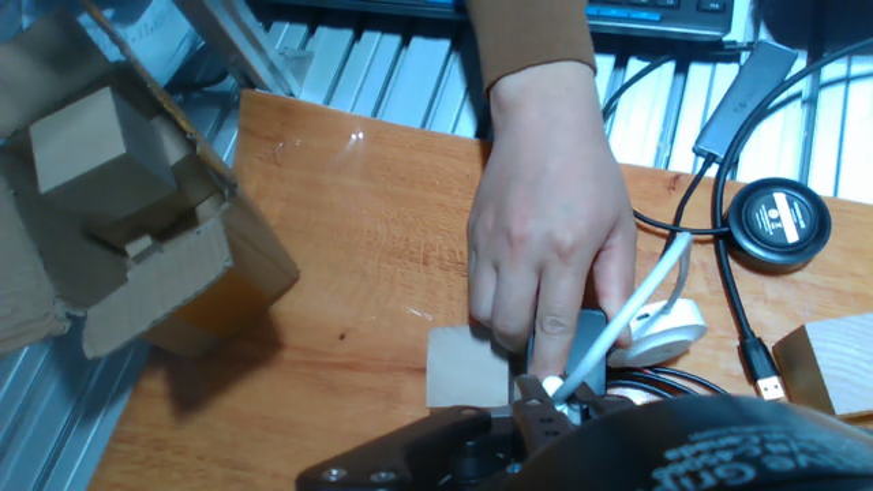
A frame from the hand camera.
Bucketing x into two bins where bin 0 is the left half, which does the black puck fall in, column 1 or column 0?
column 1

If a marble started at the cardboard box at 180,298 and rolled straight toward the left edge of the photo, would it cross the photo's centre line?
no

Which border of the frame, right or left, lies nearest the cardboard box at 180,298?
left

